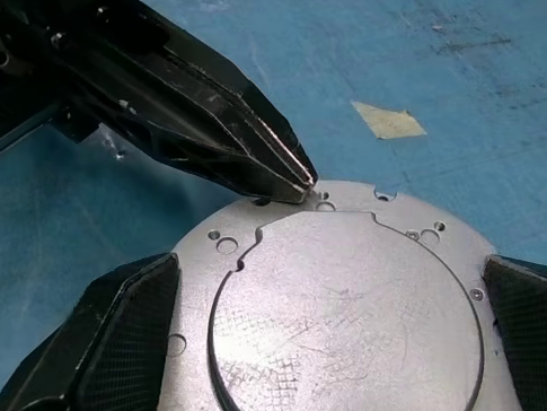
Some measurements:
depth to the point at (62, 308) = 5 in
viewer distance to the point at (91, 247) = 6 in
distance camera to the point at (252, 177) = 5 in
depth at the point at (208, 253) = 4 in
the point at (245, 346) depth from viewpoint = 3 in
